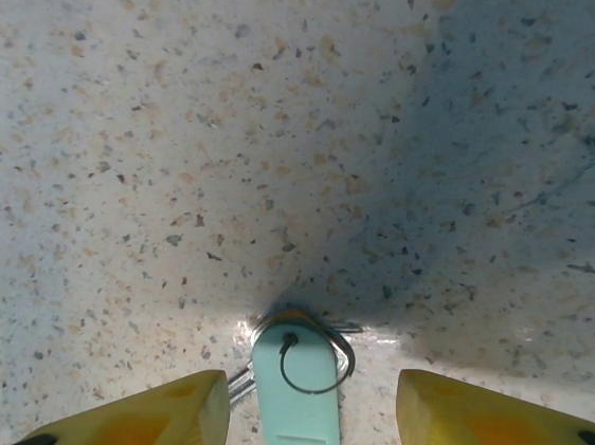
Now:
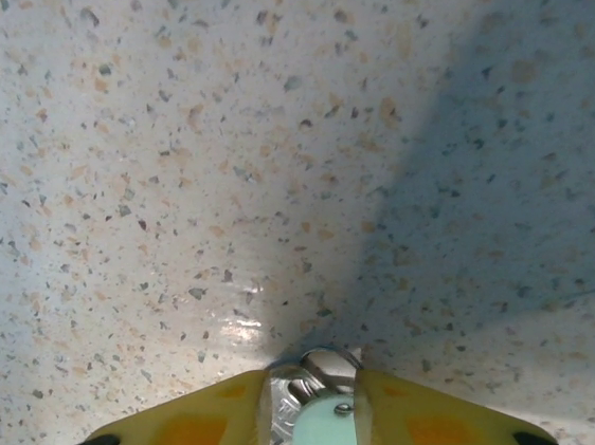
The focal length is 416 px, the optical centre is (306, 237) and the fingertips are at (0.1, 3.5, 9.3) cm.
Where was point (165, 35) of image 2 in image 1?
out of view
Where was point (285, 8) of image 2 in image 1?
out of view
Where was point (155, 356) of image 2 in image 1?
[140, 307]
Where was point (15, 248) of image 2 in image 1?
[11, 213]
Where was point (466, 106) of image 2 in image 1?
[396, 35]
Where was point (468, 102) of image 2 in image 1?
[397, 31]
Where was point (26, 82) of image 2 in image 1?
[13, 55]
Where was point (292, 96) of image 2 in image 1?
[243, 43]
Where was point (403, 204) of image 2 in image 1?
[350, 134]
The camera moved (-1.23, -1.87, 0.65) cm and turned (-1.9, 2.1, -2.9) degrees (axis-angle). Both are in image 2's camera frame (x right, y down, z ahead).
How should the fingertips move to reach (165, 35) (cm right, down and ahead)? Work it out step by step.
Same point in image 1: out of view, so can't triangulate
Estimated depth ≈ 8.5 cm
Right of the camera = (x − centre x) × depth ÷ focal length = (165 − 306) × 8.5 ÷ 416 = -2.9 cm
Down from the camera = (y − centre y) × depth ÷ focal length = (35 − 237) × 8.5 ÷ 416 = -4.1 cm
From the fingertips = (right, down, depth) − fingertips = (-2.9, -4.1, 8.5) − (0.1, 3.5, 9.3) = (-3.0, -7.6, -0.8) cm
Between the fingers? no
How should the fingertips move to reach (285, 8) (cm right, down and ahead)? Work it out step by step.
Same point in image 1: out of view, so can't triangulate
Estimated depth ≈ 7.8 cm
Right of the camera = (x − centre x) × depth ÷ focal length = (285 − 306) × 7.8 ÷ 416 = -0.4 cm
Down from the camera = (y − centre y) × depth ÷ focal length = (8 − 237) × 7.8 ÷ 416 = -4.3 cm
From the fingertips = (right, down, depth) − fingertips = (-0.4, -4.3, 7.8) − (0.1, 3.5, 9.3) = (-0.5, -7.8, -1.5) cm
Between the fingers? no
